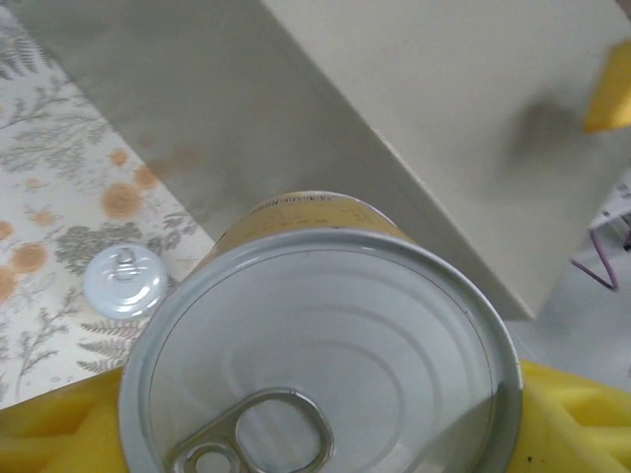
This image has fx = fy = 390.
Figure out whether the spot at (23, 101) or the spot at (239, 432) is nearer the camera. The spot at (239, 432).
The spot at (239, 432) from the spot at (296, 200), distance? 5.1 centimeters.
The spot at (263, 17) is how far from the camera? 15.1 centimeters.
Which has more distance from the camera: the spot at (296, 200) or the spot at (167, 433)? The spot at (296, 200).
